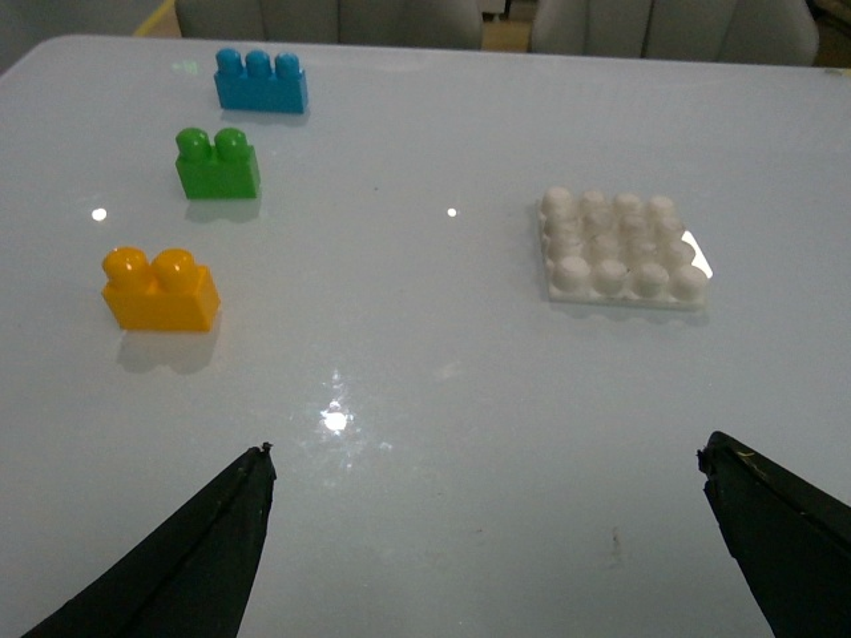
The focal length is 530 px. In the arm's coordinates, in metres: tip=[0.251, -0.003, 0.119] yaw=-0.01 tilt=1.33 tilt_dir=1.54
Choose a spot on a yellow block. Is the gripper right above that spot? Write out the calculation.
Yellow block: at (169, 293)
Going straight down, the gripper lands: below the image
Offset right in the image ≈ -0.165 m
Offset up in the image ≈ 0.210 m
Image right, in the arm's axes = (cos(yaw), sin(yaw)) = (cos(-0.01), sin(-0.01)) = (1.000, -0.010)
Image up, in the arm's axes = (-sin(yaw), cos(yaw)) = (0.010, 1.000)
Move = offset right × image right + offset up × image up = -0.165 × (1.000, -0.010) + 0.210 × (0.010, 1.000) = (-0.163, 0.212) m
Target = tip + move = (0.251, -0.003) + (-0.163, 0.212) = (0.088, 0.209) m
Distance to move = √((-0.163)² + 0.212²) = 0.267 m
Lined up (within 0.02 m)? 0.267 ≥ 0.02, so no
